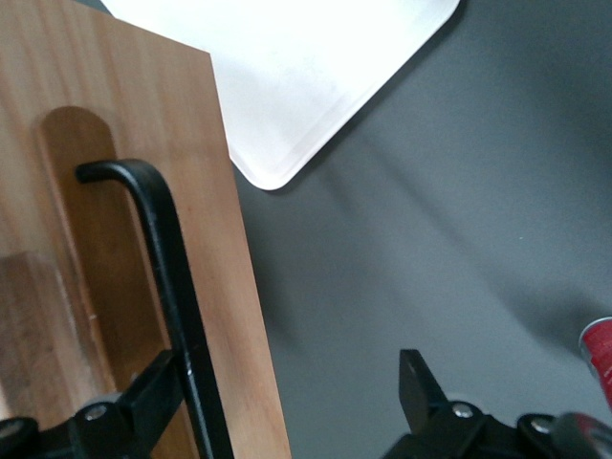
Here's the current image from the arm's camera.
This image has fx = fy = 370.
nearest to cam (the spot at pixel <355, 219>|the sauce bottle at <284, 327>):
can't see any sauce bottle
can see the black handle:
yes
